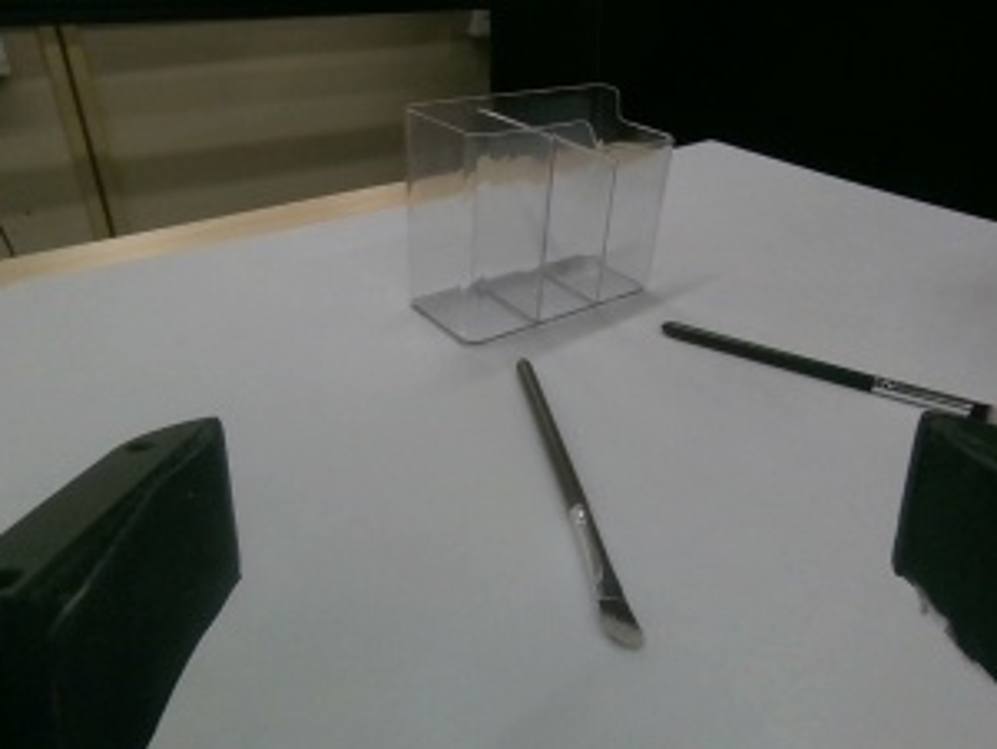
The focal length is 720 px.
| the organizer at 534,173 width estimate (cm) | 13.1 |
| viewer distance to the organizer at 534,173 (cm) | 31.6 |
